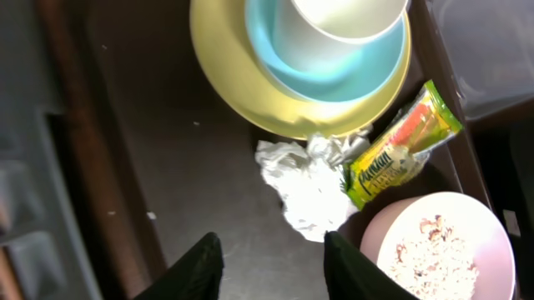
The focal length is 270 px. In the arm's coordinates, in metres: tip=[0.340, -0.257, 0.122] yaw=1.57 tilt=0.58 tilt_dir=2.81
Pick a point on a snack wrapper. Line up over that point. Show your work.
Snack wrapper: pixel (392, 162)
Spot straight below the gripper: (234, 206)
Error right in the picture: about 0.136 m
Error up in the picture: about 0.037 m
Picture right, in the arm's axes = (cos(yaw), sin(yaw)) = (cos(1.57), sin(1.57)) = (0.001, 1.000)
Picture up, in the arm's axes = (-sin(yaw), cos(yaw)) = (-1.000, 0.001)
Move = error right * picture right + error up * picture up = 0.136 * (0.001, 1.000) + 0.037 * (-1.000, 0.001) = (-0.037, 0.136) m
Target = tip + move = (0.340, -0.257) + (-0.037, 0.136) = (0.303, -0.121) m
Length of the move = sqrt((-0.037)^2 + 0.136^2) = 0.141 m
Already lined up (within 0.02 m)? 0.141 >= 0.02, so no
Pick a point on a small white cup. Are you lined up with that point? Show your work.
Small white cup: pixel (306, 40)
Spot straight below the gripper: (234, 206)
Error right in the picture: about 0.033 m
Error up in the picture: about 0.104 m
Picture right, in the arm's axes = (cos(yaw), sin(yaw)) = (cos(1.57), sin(1.57)) = (0.001, 1.000)
Picture up, in the arm's axes = (-sin(yaw), cos(yaw)) = (-1.000, 0.001)
Move = error right * picture right + error up * picture up = 0.033 * (0.001, 1.000) + 0.104 * (-1.000, 0.001) = (-0.104, 0.033) m
Target = tip + move = (0.340, -0.257) + (-0.104, 0.033) = (0.236, -0.224) m
Length of the move = sqrt((-0.104)^2 + 0.033^2) = 0.109 m
Lined up (within 0.02 m)? 0.109 >= 0.02, so no
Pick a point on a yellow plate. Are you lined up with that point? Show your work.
Yellow plate: pixel (289, 117)
Spot straight below the gripper: (234, 206)
Error right in the picture: about 0.043 m
Error up in the picture: about 0.073 m
Picture right, in the arm's axes = (cos(yaw), sin(yaw)) = (cos(1.57), sin(1.57)) = (0.001, 1.000)
Picture up, in the arm's axes = (-sin(yaw), cos(yaw)) = (-1.000, 0.001)
Move = error right * picture right + error up * picture up = 0.043 * (0.001, 1.000) + 0.073 * (-1.000, 0.001) = (-0.073, 0.043) m
Target = tip + move = (0.340, -0.257) + (-0.073, 0.043) = (0.267, -0.214) m
Length of the move = sqrt((-0.073)^2 + 0.043^2) = 0.085 m
Lined up (within 0.02 m)? 0.085 >= 0.02, so no
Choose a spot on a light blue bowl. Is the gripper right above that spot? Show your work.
Light blue bowl: pixel (347, 84)
Spot straight below the gripper: (234, 206)
Error right in the picture: about 0.078 m
Error up in the picture: about 0.093 m
Picture right, in the arm's axes = (cos(yaw), sin(yaw)) = (cos(1.57), sin(1.57)) = (0.001, 1.000)
Picture up, in the arm's axes = (-sin(yaw), cos(yaw)) = (-1.000, 0.001)
Move = error right * picture right + error up * picture up = 0.078 * (0.001, 1.000) + 0.093 * (-1.000, 0.001) = (-0.093, 0.078) m
Target = tip + move = (0.340, -0.257) + (-0.093, 0.078) = (0.247, -0.179) m
Length of the move = sqrt((-0.093)^2 + 0.078^2) = 0.121 m
Lined up (within 0.02 m)? 0.121 >= 0.02, so no
